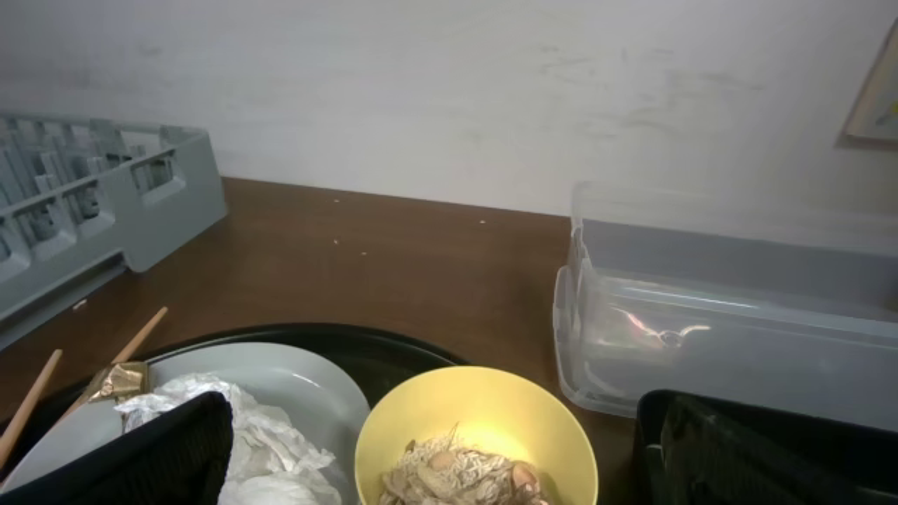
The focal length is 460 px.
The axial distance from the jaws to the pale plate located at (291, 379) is 7.1 inches.
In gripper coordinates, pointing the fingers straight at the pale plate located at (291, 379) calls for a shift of 4.3 inches to the left and 5.6 inches down.
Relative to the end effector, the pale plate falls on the left.
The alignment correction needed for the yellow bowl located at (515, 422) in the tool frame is 1.6 inches to the right and 5.2 inches down.
